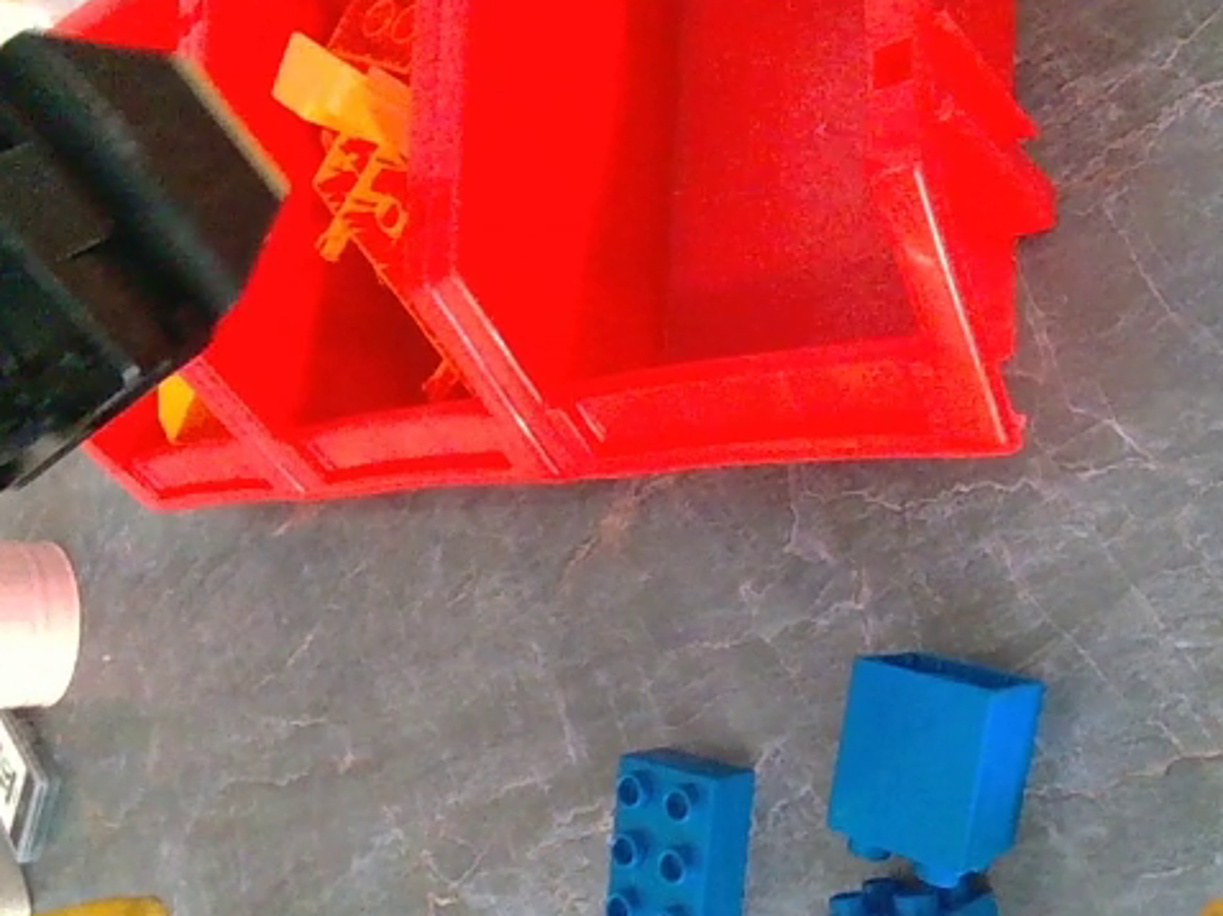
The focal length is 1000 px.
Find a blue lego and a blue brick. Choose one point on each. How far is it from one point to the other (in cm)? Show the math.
Blue lego: pixel (681, 804), depth ≈ 25.8 cm
Blue brick: pixel (937, 740), depth ≈ 20.3 cm
Difference in the image plane ≈ 5.8 cm
Depth difference = 25.8 − 20.3 = 5.5 cm
Total distance = √(difference in the image plane² + depth difference²) = √(5.8² + 5.5²) = 8.0 cm
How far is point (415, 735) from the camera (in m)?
0.354
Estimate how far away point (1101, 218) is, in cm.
21.7
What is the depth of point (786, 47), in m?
0.266
